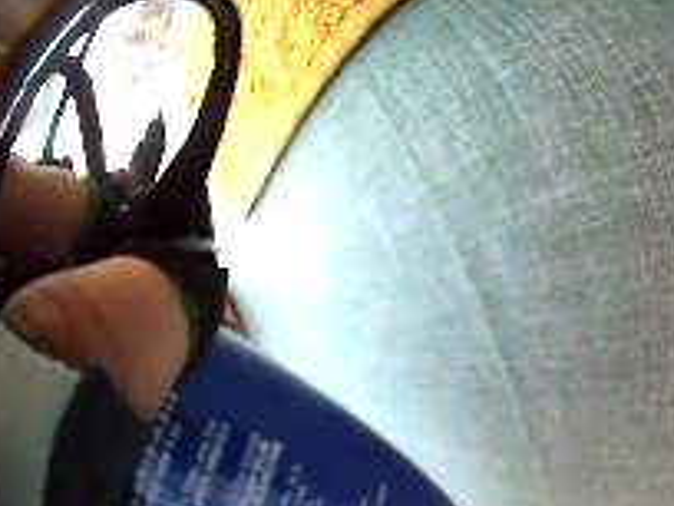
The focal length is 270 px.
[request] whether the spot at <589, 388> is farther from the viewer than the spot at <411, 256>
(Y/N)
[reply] N
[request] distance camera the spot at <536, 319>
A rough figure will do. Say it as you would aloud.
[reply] six centimetres
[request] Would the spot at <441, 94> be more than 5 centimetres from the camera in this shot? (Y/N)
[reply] Y
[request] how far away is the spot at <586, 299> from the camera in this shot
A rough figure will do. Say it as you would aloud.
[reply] five centimetres
